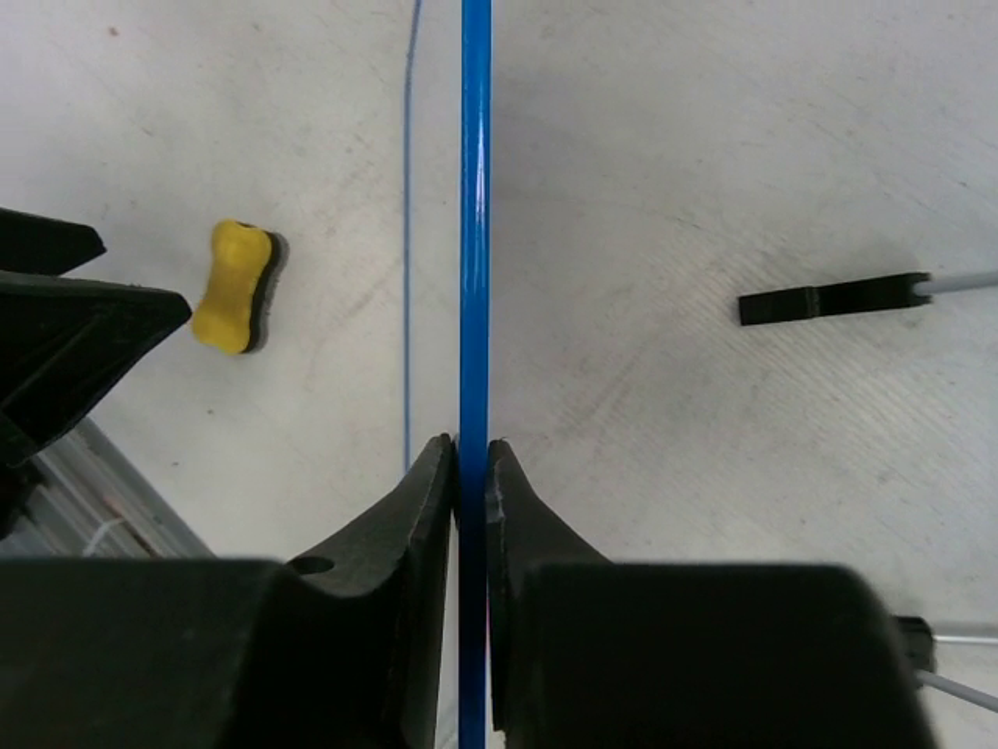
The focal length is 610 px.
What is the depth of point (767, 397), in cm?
27.8
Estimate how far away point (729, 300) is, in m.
0.28
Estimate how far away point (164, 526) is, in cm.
38.9
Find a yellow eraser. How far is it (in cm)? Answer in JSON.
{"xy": [226, 320], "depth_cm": 33.8}
